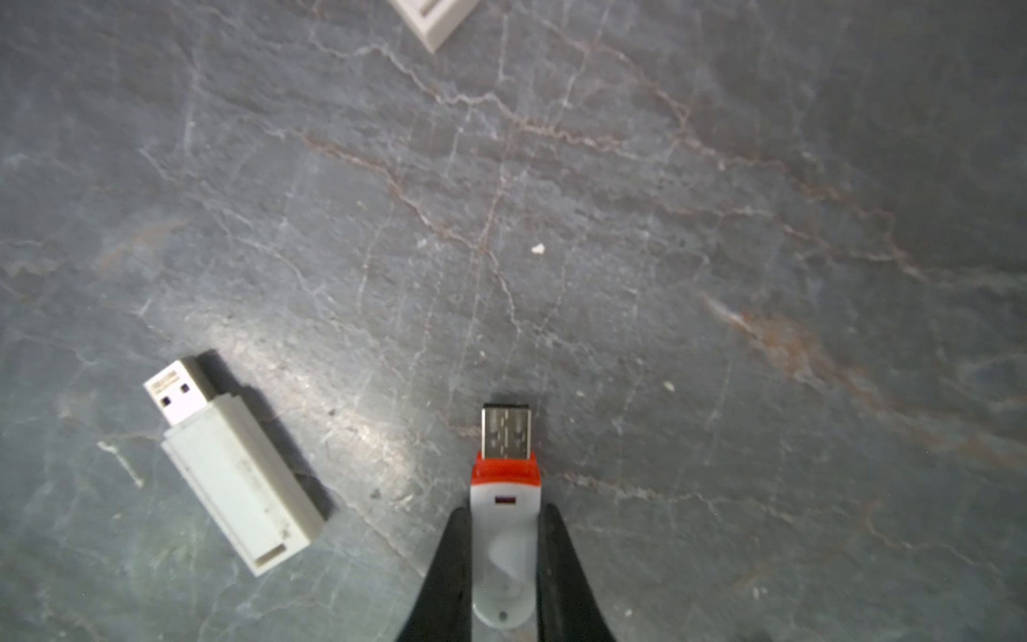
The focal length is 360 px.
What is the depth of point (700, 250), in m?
0.087
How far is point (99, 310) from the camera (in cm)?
9.1
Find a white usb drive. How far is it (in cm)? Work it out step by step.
Location: (222, 453)
Opposite edges: (163, 369), (295, 554)
Apparent size = √((295 − 163)² + (554 − 369)²) = 227 px
True size ≈ 5.3 cm
Depth = focal length × true size / apparent size = 360 × 5.3 / 227 = 8.4 cm
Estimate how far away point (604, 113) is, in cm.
8.3
